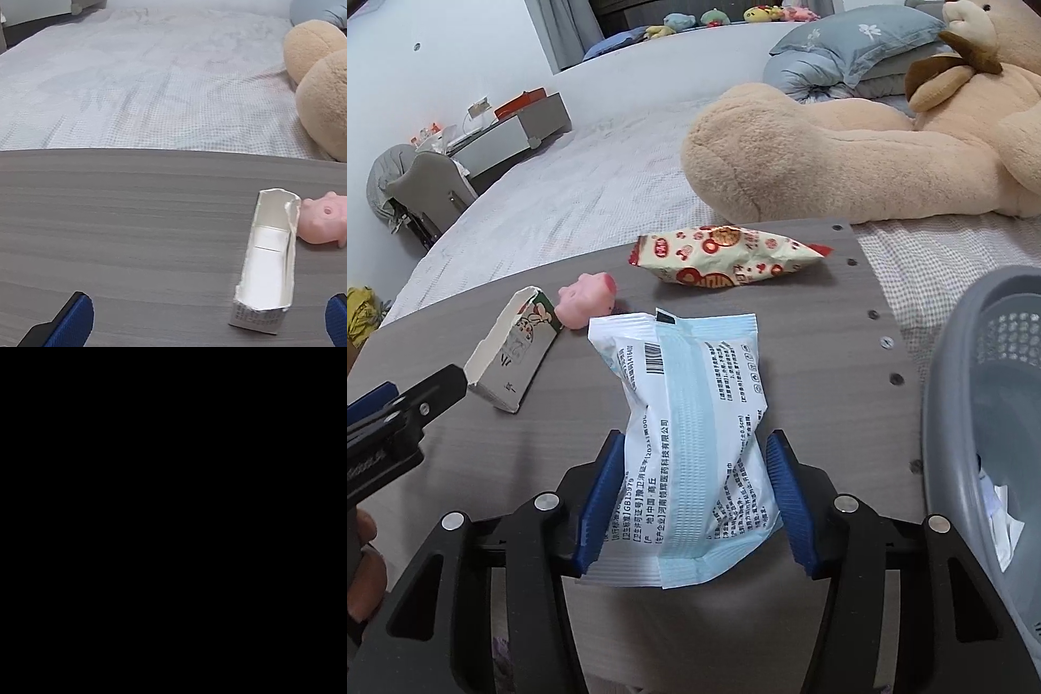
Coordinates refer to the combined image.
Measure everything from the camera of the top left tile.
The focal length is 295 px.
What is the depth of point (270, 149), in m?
0.45
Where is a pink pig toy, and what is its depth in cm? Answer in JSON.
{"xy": [330, 218], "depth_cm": 18.7}
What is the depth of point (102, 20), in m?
1.09
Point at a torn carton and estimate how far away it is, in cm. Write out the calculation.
Pixel: (268, 271)
Opposite edges: (245, 255), (294, 265)
Apparent size = √((294 − 245)² + (265 − 255)²) = 50 px
Actual size ≈ 2.7 cm
Depth = focal length × actual size / apparent size = 295 × 2.7 / 50 = 15.9 cm
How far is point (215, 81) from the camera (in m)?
0.61
